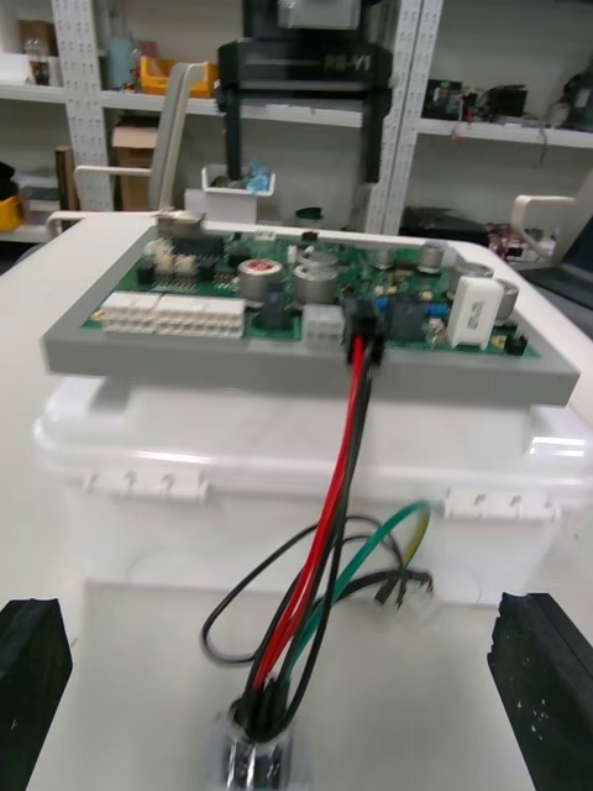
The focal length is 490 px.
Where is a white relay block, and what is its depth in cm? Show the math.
Pixel: (475, 312)
Edge pixels: (466, 344), (483, 278)
Apparent span = √((483 - 466)² + (344 - 278)²) = 68 px
Actual span ≈ 2.4 cm
Distance = focal length × actual span / apparent span = 490 × 2.4 / 68 = 17.3 cm
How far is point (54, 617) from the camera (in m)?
0.094
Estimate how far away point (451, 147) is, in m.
2.590
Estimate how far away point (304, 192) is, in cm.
277.0
